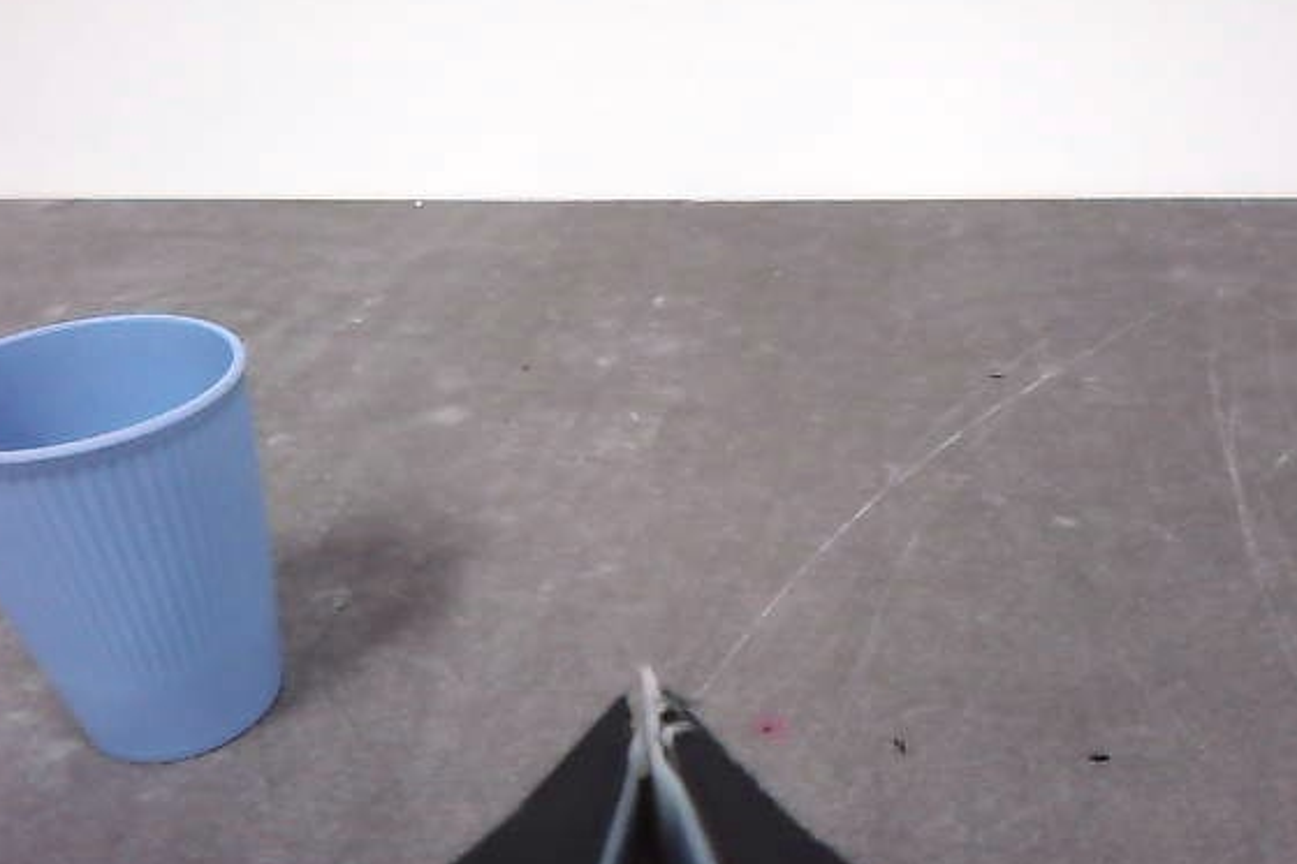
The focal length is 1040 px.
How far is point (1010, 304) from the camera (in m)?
0.542
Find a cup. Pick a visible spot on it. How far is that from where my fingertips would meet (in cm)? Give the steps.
Where the fingertips would meet: at (647, 721), depth ≈ 13.4 cm
Cup: at (82, 452), depth ≈ 23.0 cm
Ahead = object depth − fingertip depth = 23.0 − 13.4 = 9.6 cm
Right of the fingertips ≈ -12.4 cm
Down from the fingertips ≈ -4.1 cm
Straight-line distance = √(ahead² + right² + down²) = √(9.6² + (-12.4)² + (-4.1)²) = 16.2 cm
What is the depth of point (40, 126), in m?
0.739
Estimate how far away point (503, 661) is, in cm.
32.3
